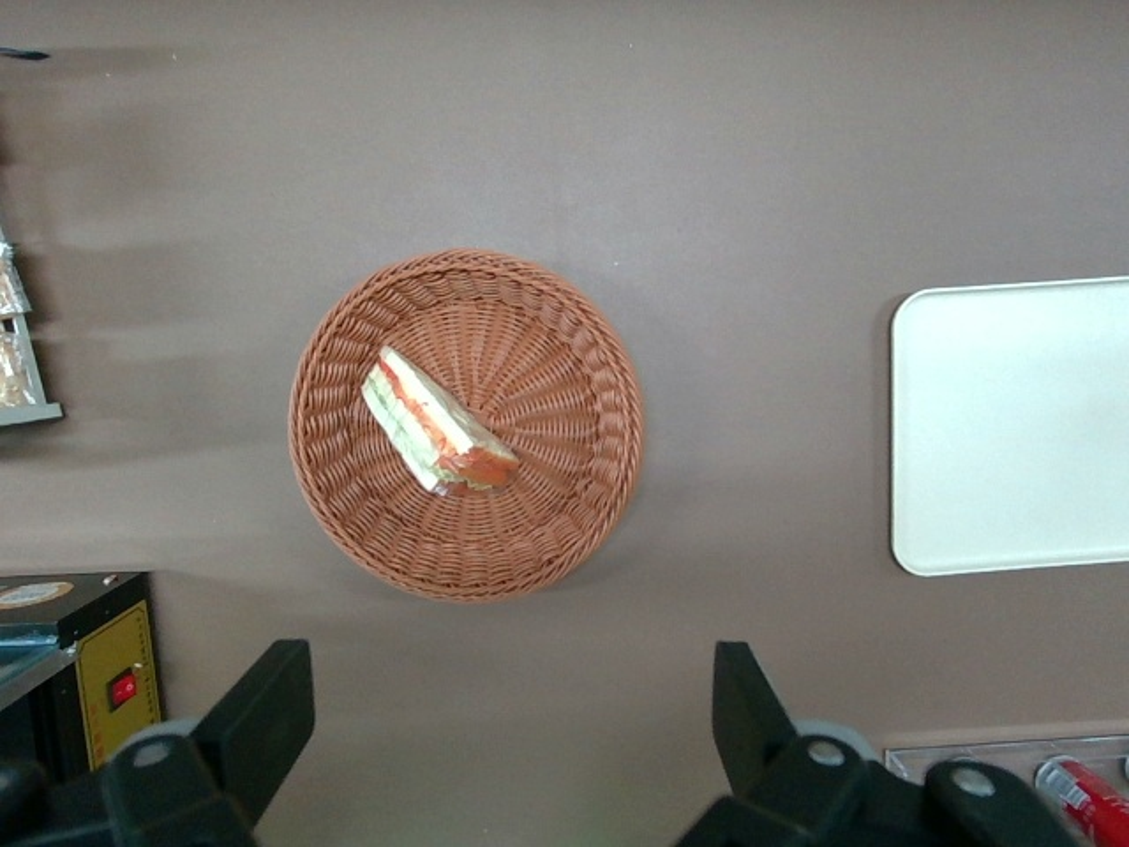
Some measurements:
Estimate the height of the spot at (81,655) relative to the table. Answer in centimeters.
~10.3 cm
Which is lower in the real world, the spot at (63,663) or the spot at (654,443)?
the spot at (654,443)
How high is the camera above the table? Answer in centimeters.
~61.6 cm
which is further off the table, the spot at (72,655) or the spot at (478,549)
the spot at (72,655)
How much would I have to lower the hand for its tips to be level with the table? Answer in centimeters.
~46.1 cm
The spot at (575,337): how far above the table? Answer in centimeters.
~2.7 cm
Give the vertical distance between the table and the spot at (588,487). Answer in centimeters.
~2.3 cm
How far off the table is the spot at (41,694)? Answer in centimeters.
~14.0 cm
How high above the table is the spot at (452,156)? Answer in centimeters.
~0.0 cm
